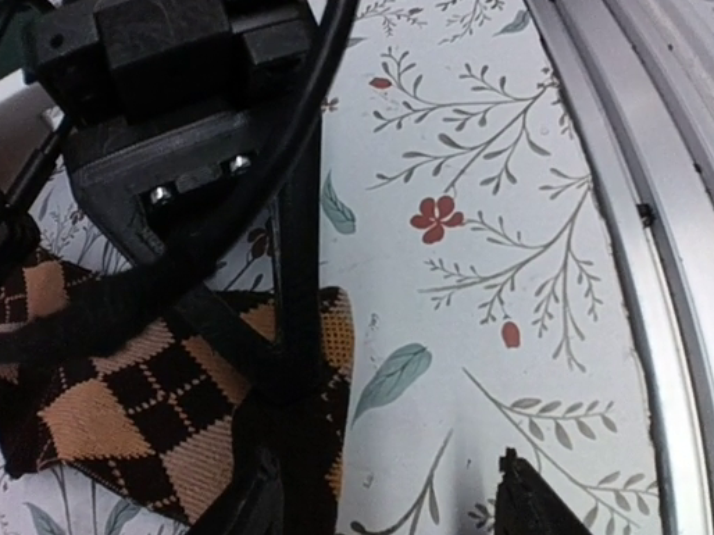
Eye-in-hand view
<question>how far away is the point at (x=381, y=523) from the camera in this shot
In centimetres, please. Roughly is fine.</question>
<answer>12</answer>
<question>which one is more distant the point at (x=306, y=289) or the point at (x=661, y=107)</question>
<answer>point at (x=661, y=107)</answer>
<question>How far away from the viewer does the point at (x=446, y=328) sit in centimetres? Roughly is fine.</question>
<answer>14</answer>
<question>How far from the camera would you say the point at (x=611, y=157) is in centimetres? Roughly is fine.</question>
<answer>15</answer>
<question>What's the camera-distance offset of the point at (x=271, y=99) beyond the point at (x=96, y=9) in centimetres? Roughly is fine.</question>
<answer>3</answer>
